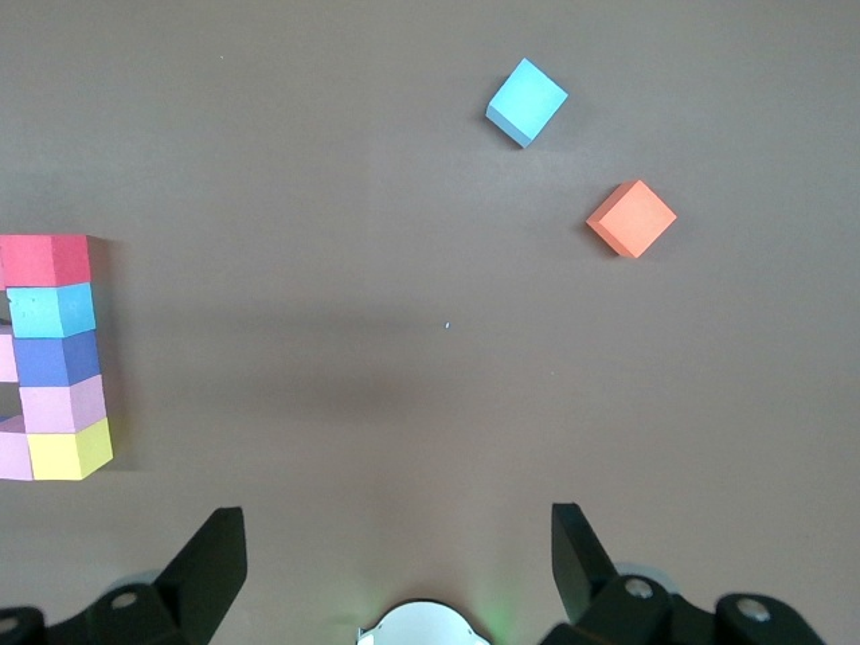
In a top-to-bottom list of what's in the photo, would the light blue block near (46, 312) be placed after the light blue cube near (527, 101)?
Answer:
Yes
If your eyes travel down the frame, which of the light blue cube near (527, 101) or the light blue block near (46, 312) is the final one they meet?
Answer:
The light blue block
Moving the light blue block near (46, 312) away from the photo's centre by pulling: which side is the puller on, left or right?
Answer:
Left
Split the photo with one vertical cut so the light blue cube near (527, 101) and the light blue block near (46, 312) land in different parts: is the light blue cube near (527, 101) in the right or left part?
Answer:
Right
